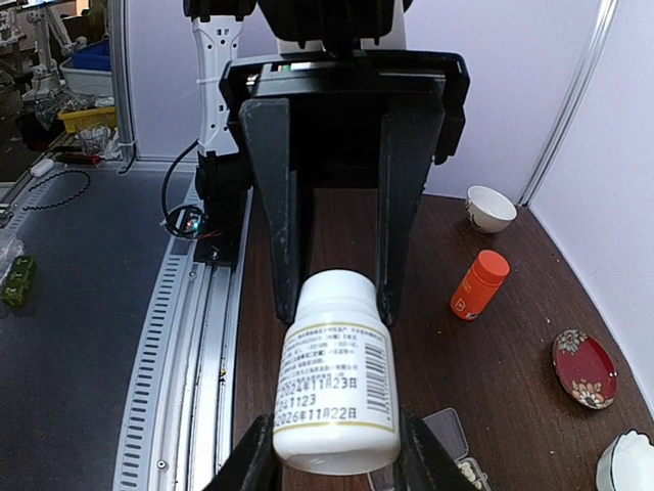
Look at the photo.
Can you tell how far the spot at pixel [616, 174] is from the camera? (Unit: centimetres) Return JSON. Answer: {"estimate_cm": 57}
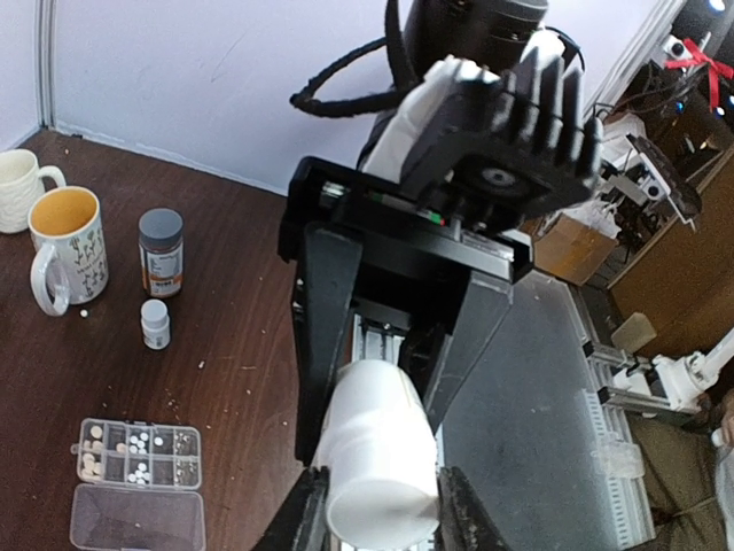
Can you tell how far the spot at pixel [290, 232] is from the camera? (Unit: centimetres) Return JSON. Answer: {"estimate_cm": 15}
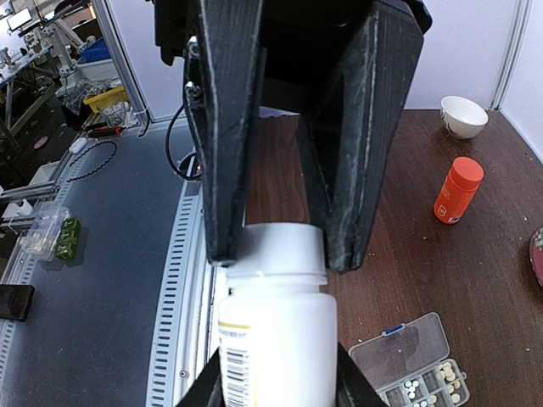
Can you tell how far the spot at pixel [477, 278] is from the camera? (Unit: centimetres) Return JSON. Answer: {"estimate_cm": 36}
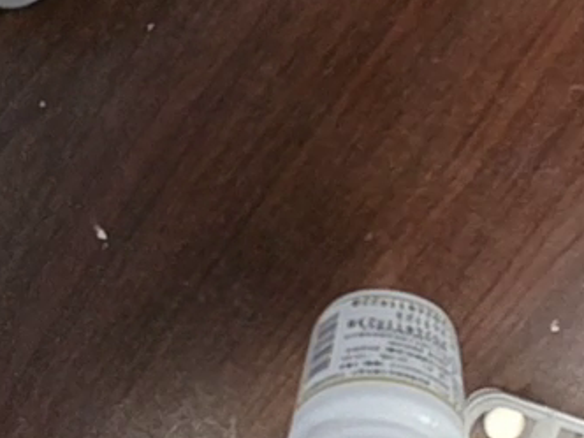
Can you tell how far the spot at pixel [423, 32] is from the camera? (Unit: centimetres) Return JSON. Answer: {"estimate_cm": 18}
